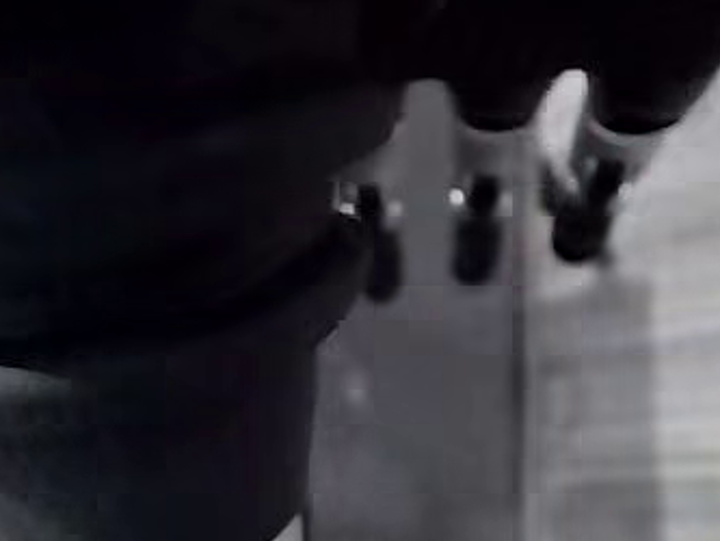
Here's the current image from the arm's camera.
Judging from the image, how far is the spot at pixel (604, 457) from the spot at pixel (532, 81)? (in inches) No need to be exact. roughly 25 inches
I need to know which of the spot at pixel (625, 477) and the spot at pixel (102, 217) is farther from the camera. the spot at pixel (625, 477)
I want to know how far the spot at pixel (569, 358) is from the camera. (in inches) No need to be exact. roughly 28 inches
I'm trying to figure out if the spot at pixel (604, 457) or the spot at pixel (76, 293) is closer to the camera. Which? the spot at pixel (76, 293)
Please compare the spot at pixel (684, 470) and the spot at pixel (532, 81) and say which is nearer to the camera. the spot at pixel (532, 81)
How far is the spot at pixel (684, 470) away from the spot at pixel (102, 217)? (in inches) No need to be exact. roughly 26 inches
